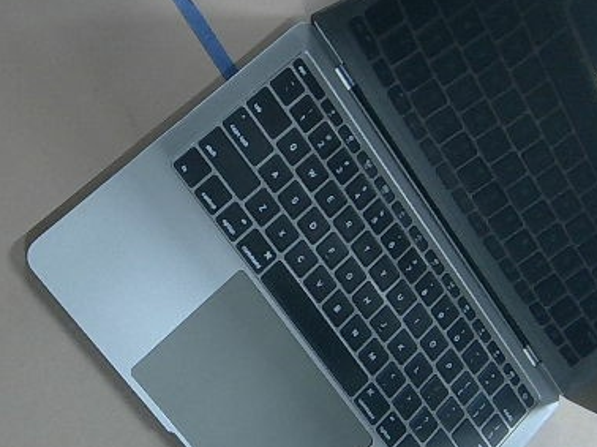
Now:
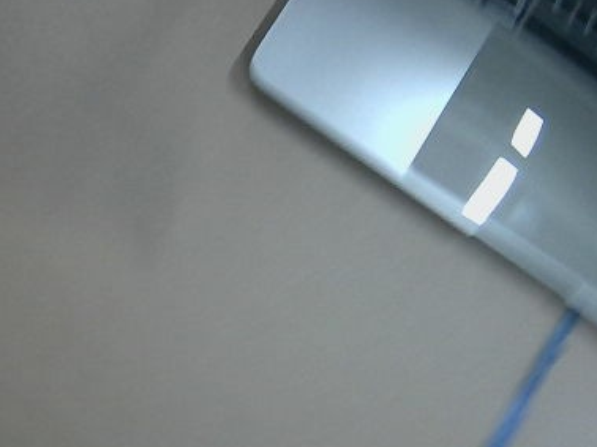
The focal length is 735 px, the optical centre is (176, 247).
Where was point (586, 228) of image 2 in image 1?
out of view
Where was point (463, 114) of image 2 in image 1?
[194, 335]
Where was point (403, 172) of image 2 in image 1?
[128, 368]
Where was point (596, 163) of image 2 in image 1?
[283, 399]
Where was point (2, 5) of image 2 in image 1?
out of view
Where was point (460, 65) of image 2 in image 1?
[203, 293]
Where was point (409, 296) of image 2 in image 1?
out of view
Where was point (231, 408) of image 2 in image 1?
out of view
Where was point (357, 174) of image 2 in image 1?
[91, 359]
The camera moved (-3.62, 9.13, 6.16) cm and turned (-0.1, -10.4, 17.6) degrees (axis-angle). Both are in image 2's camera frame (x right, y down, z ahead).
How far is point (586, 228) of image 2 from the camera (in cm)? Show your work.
Same point in image 1: out of view, so can't triangulate
Depth ≈ 33.8 cm
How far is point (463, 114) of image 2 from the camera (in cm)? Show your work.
Same point in image 1: (194, 335)
Lens distortion: small
With the camera's turn undone = (194, 335) rotated by (0.1, 10.4, -17.6) degrees = (354, 305)
Shift in y = 305 - 114 = 191 px
Pixels from centre = 305 - 247 = 58 px
Depth = (focal length × move down - pixels from centre × move ahead) / shift = (735 × 9.13 - 58 × 6.16) / 191 = (6710.55 - 357.28) / 191 = 6353.27 / 191 = 33.3 cm
